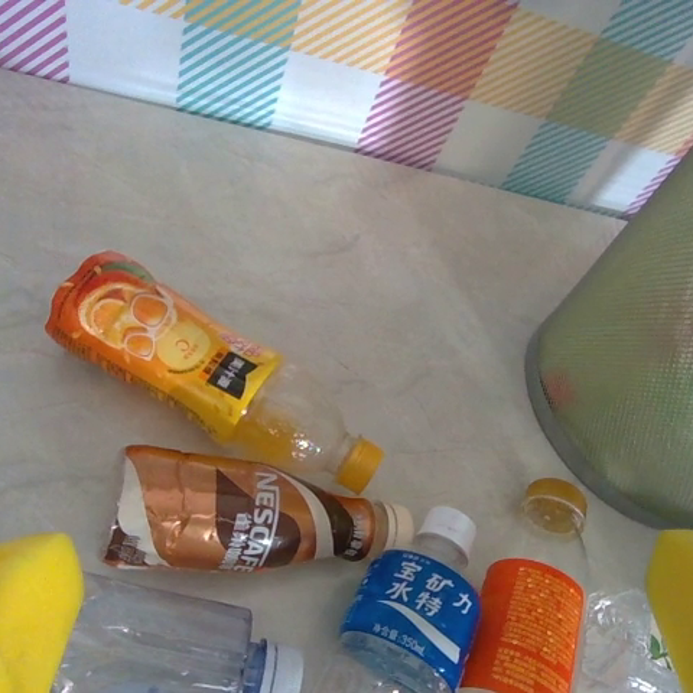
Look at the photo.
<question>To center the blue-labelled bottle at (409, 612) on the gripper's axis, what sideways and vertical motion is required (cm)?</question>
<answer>Right 2.3 cm, then down 15.6 cm.</answer>
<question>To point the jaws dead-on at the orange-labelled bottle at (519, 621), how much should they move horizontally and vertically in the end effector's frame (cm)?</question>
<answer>Right 8.2 cm, then down 18.0 cm.</answer>
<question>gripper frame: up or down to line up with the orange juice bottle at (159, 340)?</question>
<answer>Down.</answer>
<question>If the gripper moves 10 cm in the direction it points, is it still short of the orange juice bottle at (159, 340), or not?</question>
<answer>Yes.</answer>
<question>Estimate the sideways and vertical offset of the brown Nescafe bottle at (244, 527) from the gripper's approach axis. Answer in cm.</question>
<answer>Left 5.4 cm, then down 12.2 cm.</answer>
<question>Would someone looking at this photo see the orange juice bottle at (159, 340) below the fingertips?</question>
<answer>No.</answer>
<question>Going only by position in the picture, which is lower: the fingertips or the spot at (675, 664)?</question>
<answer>The spot at (675, 664).</answer>
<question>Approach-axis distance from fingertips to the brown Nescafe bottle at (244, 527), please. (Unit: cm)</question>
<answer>13.6 cm.</answer>
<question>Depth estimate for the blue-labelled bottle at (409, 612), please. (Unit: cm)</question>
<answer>26.5 cm.</answer>
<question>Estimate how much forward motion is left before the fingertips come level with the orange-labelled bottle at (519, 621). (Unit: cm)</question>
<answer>13.0 cm.</answer>
